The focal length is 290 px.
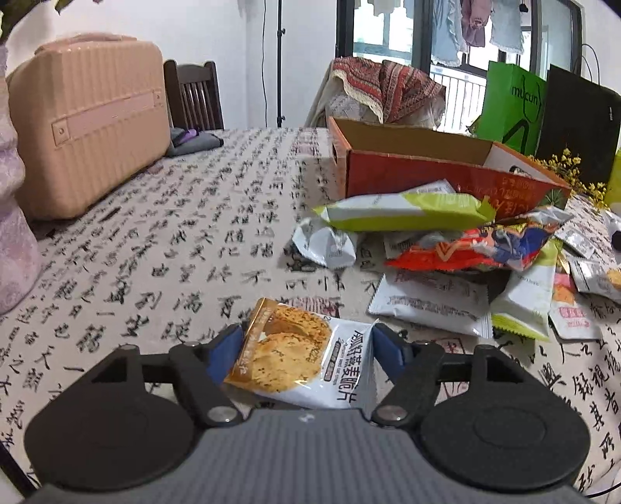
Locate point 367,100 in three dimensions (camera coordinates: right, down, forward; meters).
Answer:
(0.242, -0.641, 1.038)

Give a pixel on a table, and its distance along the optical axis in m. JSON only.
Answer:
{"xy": [163, 248], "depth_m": 0.245}

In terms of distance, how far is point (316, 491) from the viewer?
38mm

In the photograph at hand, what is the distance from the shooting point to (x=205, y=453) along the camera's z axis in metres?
0.04

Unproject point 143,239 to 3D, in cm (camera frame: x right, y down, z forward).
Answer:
(-16.5, -2.0, 25.9)

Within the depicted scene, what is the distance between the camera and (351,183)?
0.28m

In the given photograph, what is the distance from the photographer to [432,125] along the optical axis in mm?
1181

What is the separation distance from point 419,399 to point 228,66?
1.62 m

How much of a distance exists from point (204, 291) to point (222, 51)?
1408 millimetres

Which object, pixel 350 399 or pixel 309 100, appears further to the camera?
pixel 309 100

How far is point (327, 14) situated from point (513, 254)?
6.588 feet

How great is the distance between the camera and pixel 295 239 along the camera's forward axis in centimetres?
23.3

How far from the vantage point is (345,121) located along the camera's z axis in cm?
43.7

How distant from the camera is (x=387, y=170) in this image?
26.4 cm

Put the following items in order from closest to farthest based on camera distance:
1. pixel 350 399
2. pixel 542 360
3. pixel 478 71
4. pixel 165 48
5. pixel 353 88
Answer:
pixel 350 399 → pixel 542 360 → pixel 165 48 → pixel 353 88 → pixel 478 71

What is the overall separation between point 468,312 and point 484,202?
3.17 inches

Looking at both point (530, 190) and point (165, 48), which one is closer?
point (530, 190)

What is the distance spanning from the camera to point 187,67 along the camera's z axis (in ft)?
2.50

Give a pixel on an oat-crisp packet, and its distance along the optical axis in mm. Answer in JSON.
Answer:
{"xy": [295, 356], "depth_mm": 133}
